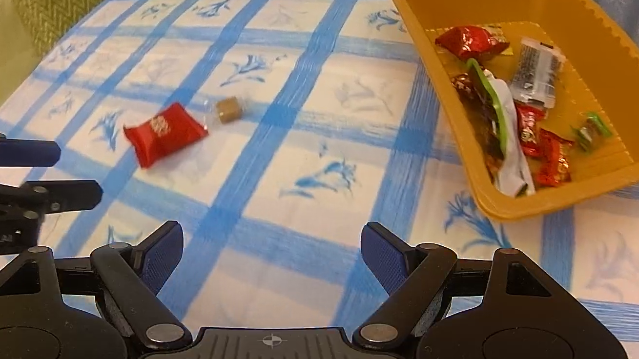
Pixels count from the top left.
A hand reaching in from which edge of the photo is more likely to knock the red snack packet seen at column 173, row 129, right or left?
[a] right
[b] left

b

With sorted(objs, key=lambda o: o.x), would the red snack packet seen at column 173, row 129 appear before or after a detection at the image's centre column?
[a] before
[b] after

a

